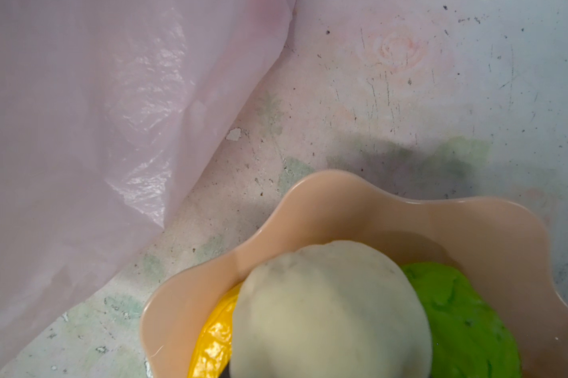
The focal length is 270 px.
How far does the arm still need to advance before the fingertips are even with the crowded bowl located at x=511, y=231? The crowded bowl located at x=511, y=231: 5.2 cm.
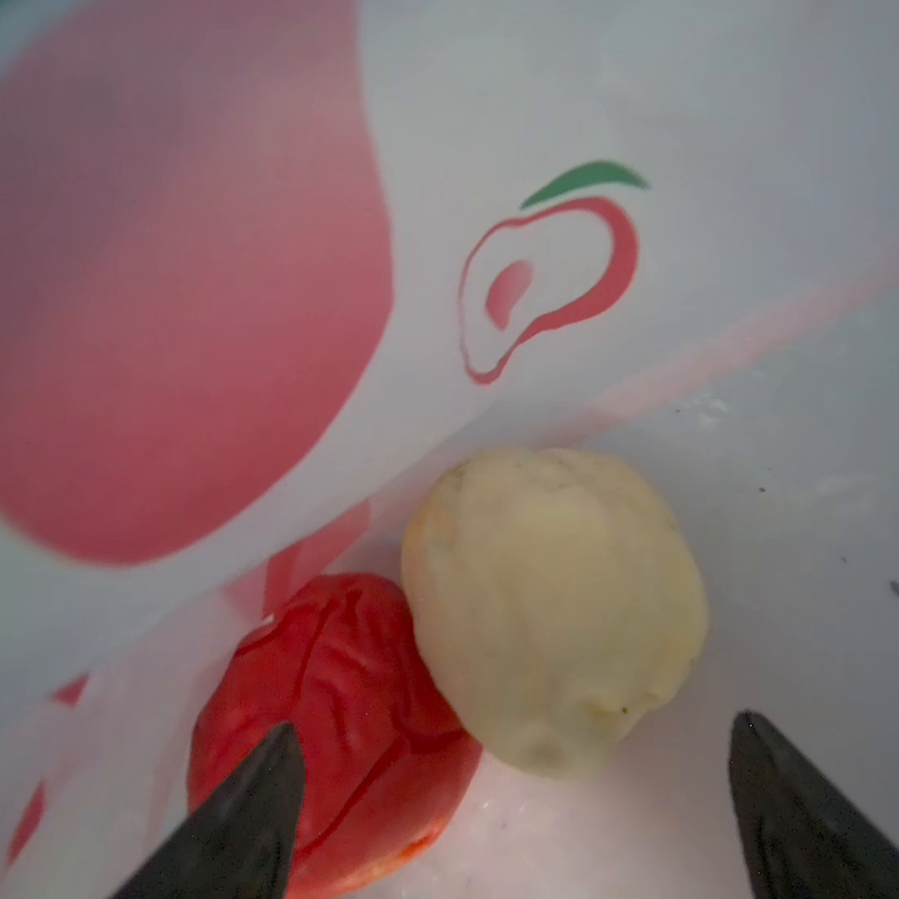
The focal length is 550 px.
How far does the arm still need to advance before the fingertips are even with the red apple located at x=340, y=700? The red apple located at x=340, y=700: 2.1 cm.
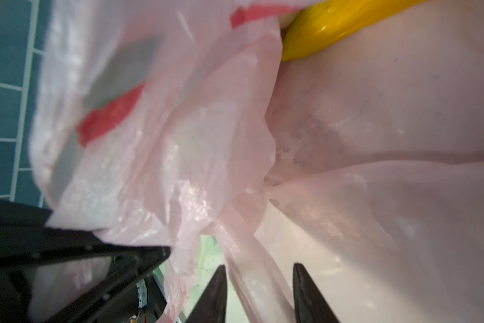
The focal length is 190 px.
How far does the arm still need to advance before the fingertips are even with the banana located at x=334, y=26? The banana located at x=334, y=26: 9.1 cm.
